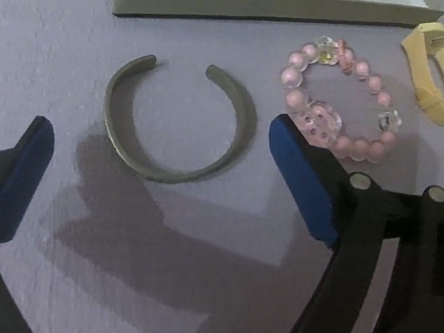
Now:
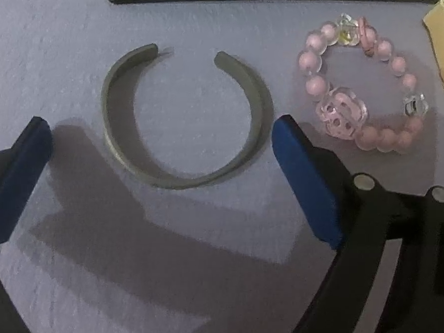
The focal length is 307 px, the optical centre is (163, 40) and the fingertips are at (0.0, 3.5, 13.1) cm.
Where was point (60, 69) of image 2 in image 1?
[67, 74]
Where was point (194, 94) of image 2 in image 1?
[186, 101]
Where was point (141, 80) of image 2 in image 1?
[139, 86]
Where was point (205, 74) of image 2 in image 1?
[196, 84]
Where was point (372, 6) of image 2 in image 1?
[354, 29]
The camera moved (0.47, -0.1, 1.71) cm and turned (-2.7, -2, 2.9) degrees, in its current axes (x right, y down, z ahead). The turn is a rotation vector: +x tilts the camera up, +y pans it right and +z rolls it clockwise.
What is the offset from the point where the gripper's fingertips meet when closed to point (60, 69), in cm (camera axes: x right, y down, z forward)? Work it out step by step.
In image 1: (67, 74)
Lens distortion: small
With the camera's turn undone = (67, 74) rotated by (2.7, 2, -2.9) degrees = (80, 64)
Parallax in x = 80 - 60 = 20 px
Pixels from centre = 80 - 163 = -83 px
Depth = (focal length * move right - pixels from centre * move ahead) / parallax = (307 * 0.47 - (-83) * 1.71) / 20 = (144.29 - (-141.93)) / 20 = 286.22 / 20 = 14.3 cm
Right of the camera ≈ -5.0 cm
Down from the camera ≈ 1.4 cm
Offset = (right, down, depth) - fingertips = (-5.0, 1.4, 14.3) - (0.0, 3.5, 13.1) = (-5.0, -2.1, 1.2) cm
Between the fingers? no
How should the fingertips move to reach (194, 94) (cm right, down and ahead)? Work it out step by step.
In image 1: (186, 101)
Lens distortion: small
With the camera's turn undone = (186, 101) rotated by (2.7, 2, -2.9) degrees = (199, 85)
Parallax in y = 85 - 94 = -9 px, too small to triangulate
Estimated depth ≈ 13.4 cm
Right of the camera = (x - centre x) * depth / focal length = (194 - 163) * 13.4 / 307 = 1.4 cm
Down from the camera = (y - centre y) * depth / focal length = (94 - 40) * 13.4 / 307 = 2.4 cm
Offset = (right, down, depth) - fingertips = (1.4, 2.4, 13.4) - (0.0, 3.5, 13.1) = (1.4, -1.1, 0.3) cm
Between the fingers? maybe
